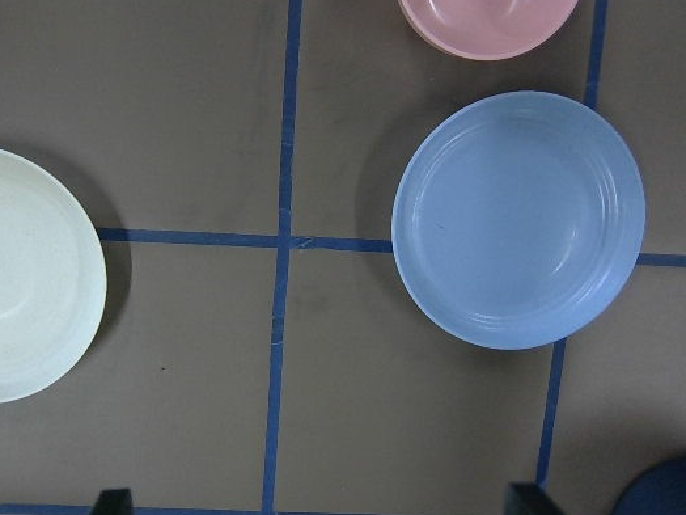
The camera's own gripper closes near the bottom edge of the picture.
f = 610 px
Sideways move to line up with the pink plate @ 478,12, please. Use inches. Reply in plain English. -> Estimate: 5.7 inches to the right.
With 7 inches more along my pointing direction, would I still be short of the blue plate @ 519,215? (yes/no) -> yes
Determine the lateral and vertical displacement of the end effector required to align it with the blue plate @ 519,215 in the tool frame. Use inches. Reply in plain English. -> Shift 7.4 inches to the right and 2.9 inches up.
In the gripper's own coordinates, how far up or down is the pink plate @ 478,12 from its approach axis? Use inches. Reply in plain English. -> Go 8.9 inches up.
